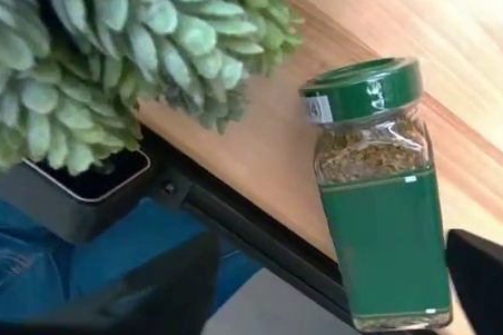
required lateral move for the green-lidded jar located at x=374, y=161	right
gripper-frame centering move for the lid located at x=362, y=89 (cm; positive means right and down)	0.8, -4.4
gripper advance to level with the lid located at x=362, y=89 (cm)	2.2
